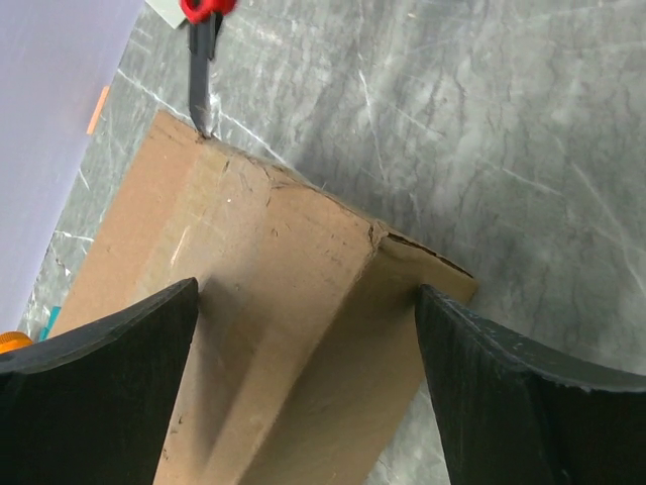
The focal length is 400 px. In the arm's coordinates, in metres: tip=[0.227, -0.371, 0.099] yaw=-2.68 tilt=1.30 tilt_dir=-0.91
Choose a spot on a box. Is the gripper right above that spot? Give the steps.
Box: pixel (304, 374)
Going straight down, the gripper lands at: (305, 292)
Error right in the picture ≈ 0.009 m
Error up in the picture ≈ -0.030 m
Picture right, in the arm's axes = (cos(yaw), sin(yaw)) = (cos(-2.68), sin(-2.68)) = (-0.895, -0.445)
Picture up, in the arm's axes = (-sin(yaw), cos(yaw)) = (0.445, -0.895)
Move = error right × picture right + error up × picture up = 0.009 × (-0.895, -0.445) + (-0.030) × (0.445, -0.895) = (-0.021, 0.023) m
New position = tip + move = (0.227, -0.371) + (-0.021, 0.023) = (0.206, -0.348) m
Length of the move = √((-0.021)² + 0.023²) = 0.031 m
Lined up (within 0.02 m)? 0.031 ≥ 0.02, so no
